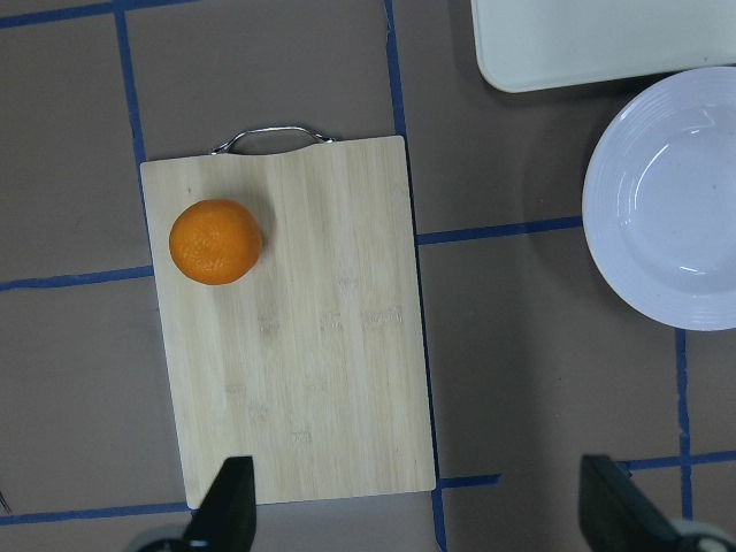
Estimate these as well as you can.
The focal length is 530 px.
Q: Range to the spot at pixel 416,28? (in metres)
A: 0.476
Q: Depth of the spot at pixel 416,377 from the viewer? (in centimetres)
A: 50.0
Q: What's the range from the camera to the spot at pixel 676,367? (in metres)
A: 0.505
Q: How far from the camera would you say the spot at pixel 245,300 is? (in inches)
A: 19.4
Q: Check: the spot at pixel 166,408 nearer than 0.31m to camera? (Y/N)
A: N.
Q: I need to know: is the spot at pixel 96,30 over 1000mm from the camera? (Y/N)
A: N.
